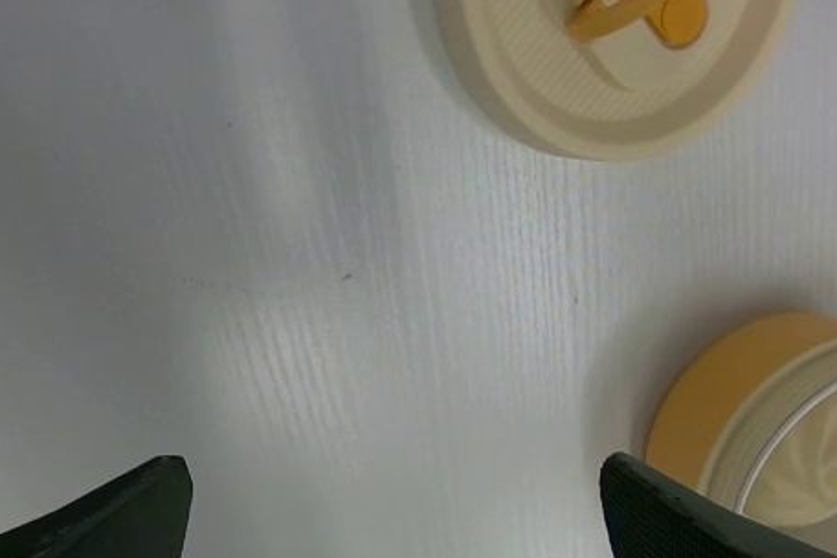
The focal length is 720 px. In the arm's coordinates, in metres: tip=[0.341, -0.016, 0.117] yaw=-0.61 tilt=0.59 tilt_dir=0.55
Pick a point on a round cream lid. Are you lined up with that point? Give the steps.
Round cream lid: at (628, 94)
Spot straight below the gripper: (314, 344)
Gap right in the picture ≈ 0.100 m
Gap up in the picture ≈ 0.078 m
Picture right, in the arm's axes = (cos(yaw), sin(yaw)) = (cos(-0.61), sin(-0.61)) = (0.820, -0.573)
Picture up, in the arm's axes = (-sin(yaw), cos(yaw)) = (0.573, 0.820)
Move = gap right × picture right + gap up × picture up = 0.100 × (0.820, -0.573) + 0.078 × (0.573, 0.820) = (0.127, 0.007) m
Goal = tip + move = (0.341, -0.016) + (0.127, 0.007) = (0.468, -0.009) m
Distance to move = √(0.127² + 0.007²) = 0.127 m
Lined up (within 0.02 m)? 0.127 ≥ 0.02, so no
